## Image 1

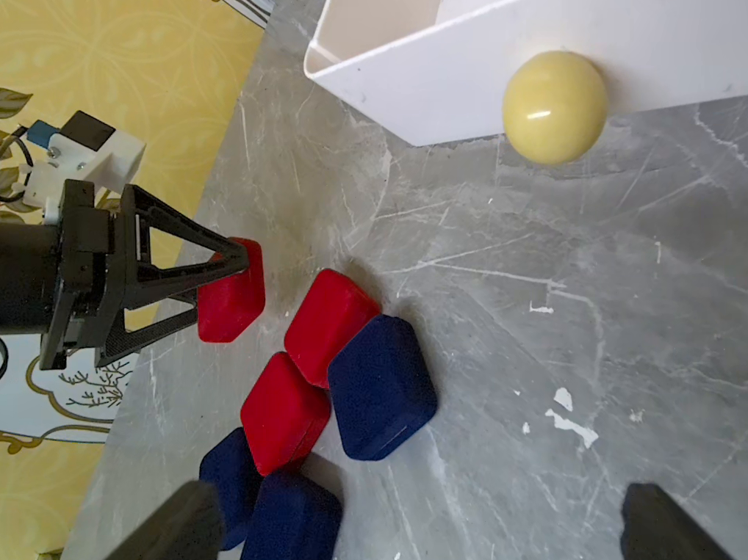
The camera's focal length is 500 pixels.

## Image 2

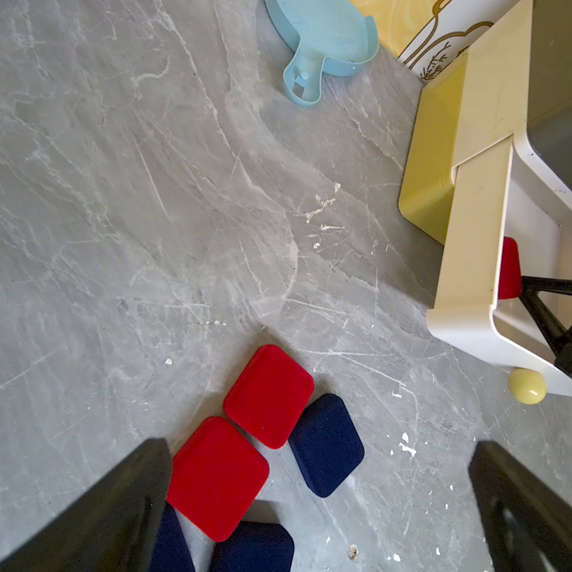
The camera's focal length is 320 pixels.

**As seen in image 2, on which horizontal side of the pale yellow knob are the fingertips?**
Left.

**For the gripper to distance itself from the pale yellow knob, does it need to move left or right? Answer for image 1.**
Left.

